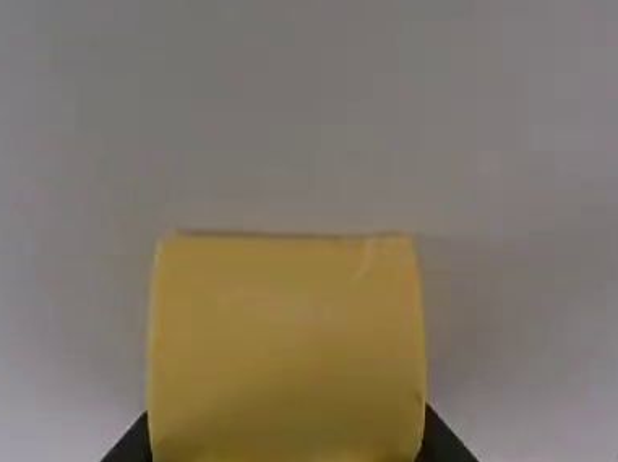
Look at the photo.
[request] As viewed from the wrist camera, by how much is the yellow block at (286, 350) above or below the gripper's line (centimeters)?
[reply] up: 2.6 centimetres
